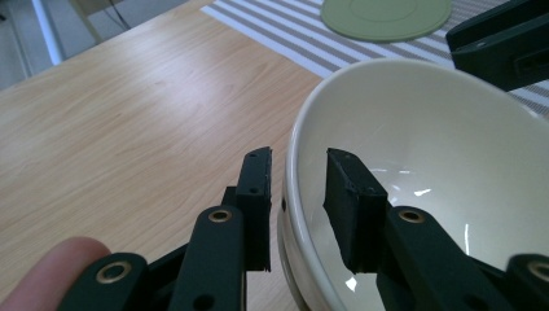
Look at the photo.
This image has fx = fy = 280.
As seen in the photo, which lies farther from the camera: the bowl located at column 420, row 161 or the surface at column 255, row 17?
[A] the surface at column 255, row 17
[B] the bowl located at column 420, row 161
[A]
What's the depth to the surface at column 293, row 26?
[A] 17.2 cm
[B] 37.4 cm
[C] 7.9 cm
[B]
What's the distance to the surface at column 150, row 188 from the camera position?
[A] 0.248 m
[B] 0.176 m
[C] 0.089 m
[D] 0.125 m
[A]
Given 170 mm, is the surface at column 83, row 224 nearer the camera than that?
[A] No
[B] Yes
[A]
